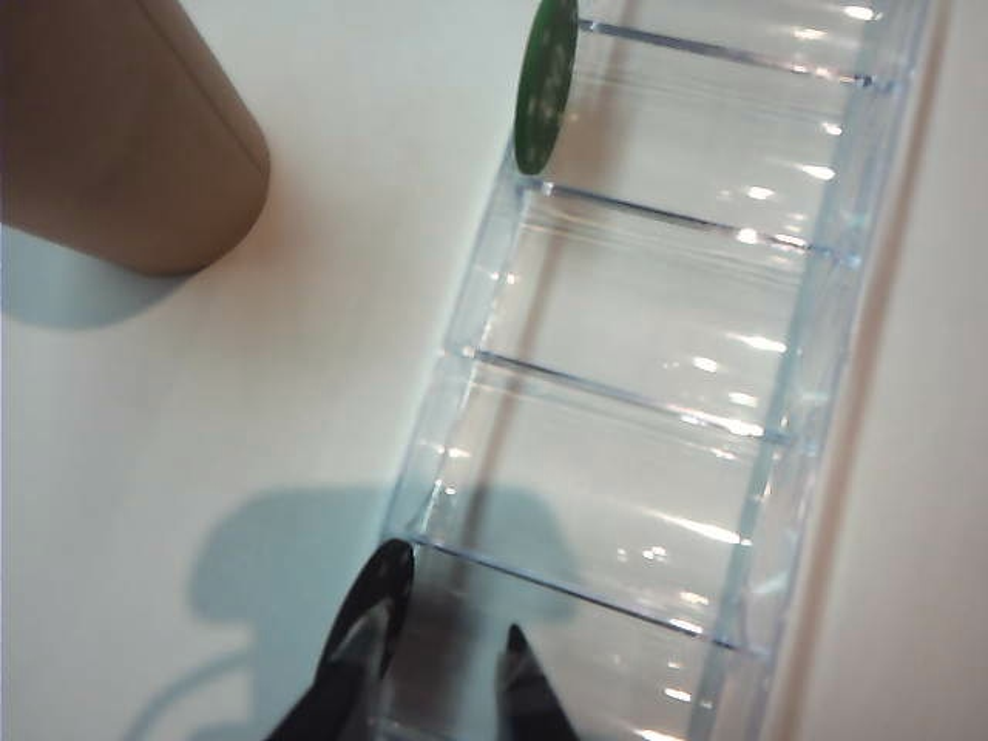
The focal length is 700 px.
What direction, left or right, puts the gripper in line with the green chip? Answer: Right.
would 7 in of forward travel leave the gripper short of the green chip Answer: No.
